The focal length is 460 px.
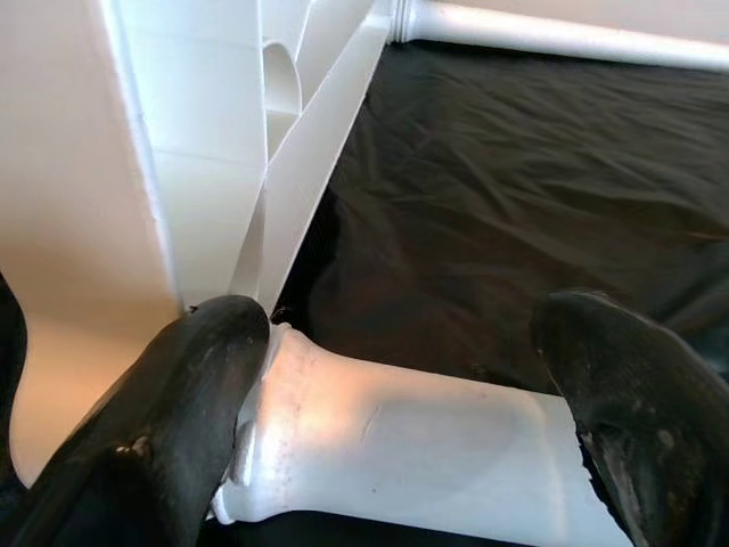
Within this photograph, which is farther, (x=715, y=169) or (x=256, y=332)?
(x=715, y=169)

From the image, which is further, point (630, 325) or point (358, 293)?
point (358, 293)

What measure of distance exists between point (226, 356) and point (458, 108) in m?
0.30

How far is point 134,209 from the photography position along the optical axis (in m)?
0.08

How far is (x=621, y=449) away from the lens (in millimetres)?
69

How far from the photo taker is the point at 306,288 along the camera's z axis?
0.17 metres

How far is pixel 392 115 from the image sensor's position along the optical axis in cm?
31.0

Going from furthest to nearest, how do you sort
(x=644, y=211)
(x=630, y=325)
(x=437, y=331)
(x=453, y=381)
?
(x=644, y=211), (x=437, y=331), (x=453, y=381), (x=630, y=325)

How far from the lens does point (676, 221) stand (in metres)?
0.23

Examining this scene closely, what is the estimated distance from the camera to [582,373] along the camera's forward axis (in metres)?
0.08

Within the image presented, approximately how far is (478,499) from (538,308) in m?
0.04

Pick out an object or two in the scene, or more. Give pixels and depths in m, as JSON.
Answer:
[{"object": "leg", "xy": [432, 455], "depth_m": 0.106}]

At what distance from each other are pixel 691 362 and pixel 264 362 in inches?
2.92

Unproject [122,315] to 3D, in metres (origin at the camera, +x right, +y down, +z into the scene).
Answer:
(-0.046, 0.009, 0.088)

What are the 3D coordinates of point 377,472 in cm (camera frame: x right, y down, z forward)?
(0.3, 4.9, 11.1)

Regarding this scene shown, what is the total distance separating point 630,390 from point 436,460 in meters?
0.05

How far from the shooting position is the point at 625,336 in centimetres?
7.2

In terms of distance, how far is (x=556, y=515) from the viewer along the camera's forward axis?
3.57 inches
